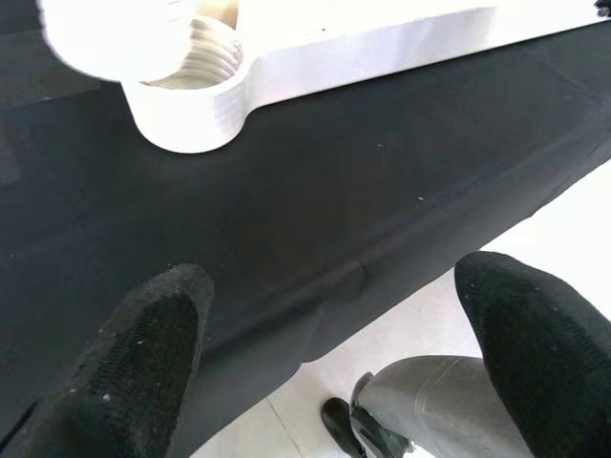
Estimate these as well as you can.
distance from camera to the socket near (185, 110) ... 20.4 cm
the surface at (540, 341) distance from viewpoint ... 7.2 cm
the surface at (60, 290) to the socket near (185, 110) dist ... 10.7 cm
the surface at (495, 182) camera depth ... 27.3 cm
the surface at (356, 423) distance from viewpoint ... 48.3 cm
